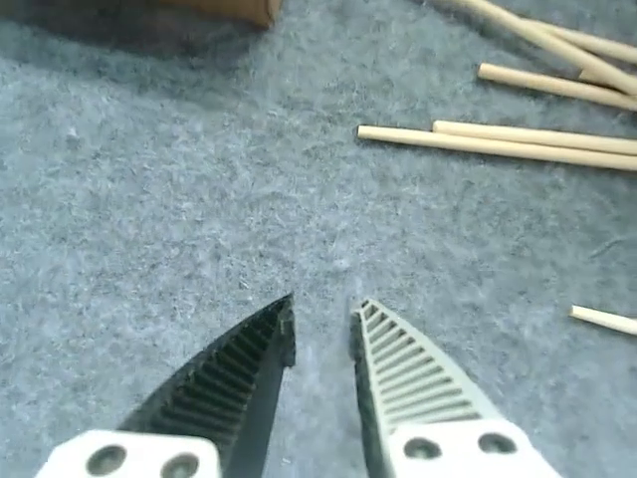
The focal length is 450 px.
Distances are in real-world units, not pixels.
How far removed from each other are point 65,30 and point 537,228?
0.735 ft

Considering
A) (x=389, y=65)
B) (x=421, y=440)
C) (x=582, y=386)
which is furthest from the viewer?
(x=389, y=65)

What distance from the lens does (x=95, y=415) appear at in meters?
0.181

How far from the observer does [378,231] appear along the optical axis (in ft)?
0.603

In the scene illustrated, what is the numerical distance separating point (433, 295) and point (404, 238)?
0.025 metres

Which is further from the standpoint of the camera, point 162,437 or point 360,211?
point 360,211

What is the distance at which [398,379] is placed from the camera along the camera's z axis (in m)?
0.097

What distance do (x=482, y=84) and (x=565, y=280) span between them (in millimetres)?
87

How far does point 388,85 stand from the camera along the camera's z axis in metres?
0.192

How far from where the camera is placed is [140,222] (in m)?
0.191

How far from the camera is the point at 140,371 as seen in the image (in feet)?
0.598

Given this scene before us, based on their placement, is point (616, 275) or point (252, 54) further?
point (252, 54)

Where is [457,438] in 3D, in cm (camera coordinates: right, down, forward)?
(2.3, 3.4, 7.6)

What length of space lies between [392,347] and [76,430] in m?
0.146

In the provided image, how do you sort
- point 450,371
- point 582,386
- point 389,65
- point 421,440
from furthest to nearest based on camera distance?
1. point 389,65
2. point 582,386
3. point 450,371
4. point 421,440

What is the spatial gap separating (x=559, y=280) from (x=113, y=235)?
7.18 inches

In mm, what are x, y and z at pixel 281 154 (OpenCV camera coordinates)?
(-16, -36, 191)

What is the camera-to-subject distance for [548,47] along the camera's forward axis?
0.182 meters

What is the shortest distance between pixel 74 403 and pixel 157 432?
0.128m

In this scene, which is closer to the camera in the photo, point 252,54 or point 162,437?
point 162,437

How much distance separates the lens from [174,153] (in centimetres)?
19.4

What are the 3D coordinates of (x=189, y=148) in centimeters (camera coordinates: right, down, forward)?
(-5.6, -3.9, 19.4)

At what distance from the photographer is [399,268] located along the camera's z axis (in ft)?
0.594
